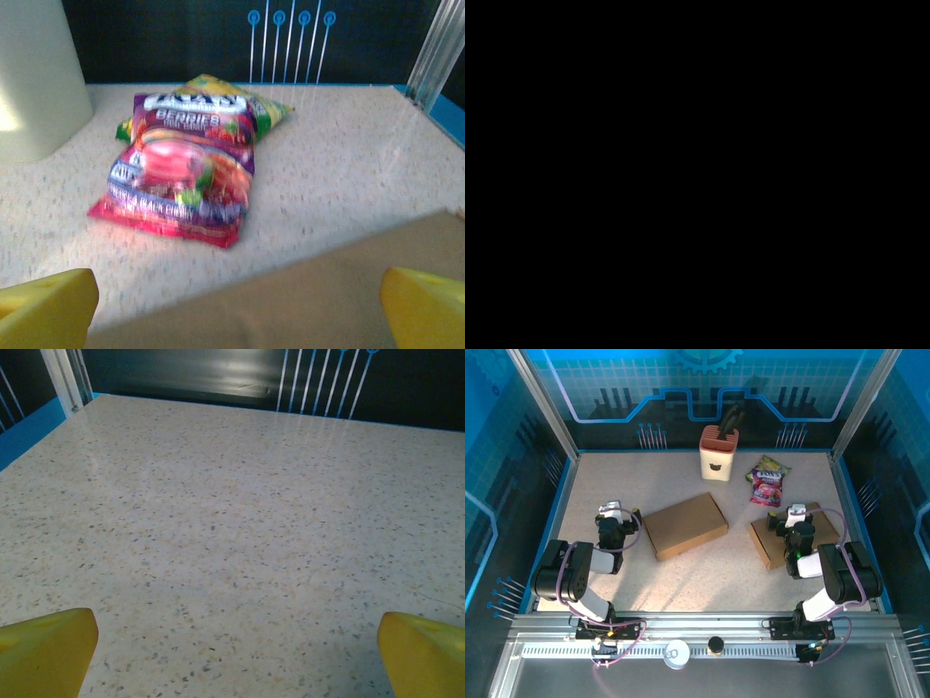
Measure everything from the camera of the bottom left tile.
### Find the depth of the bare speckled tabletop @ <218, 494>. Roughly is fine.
Close to 27cm.

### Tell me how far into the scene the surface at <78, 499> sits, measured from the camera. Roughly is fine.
25cm.

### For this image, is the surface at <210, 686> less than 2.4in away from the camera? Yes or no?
no

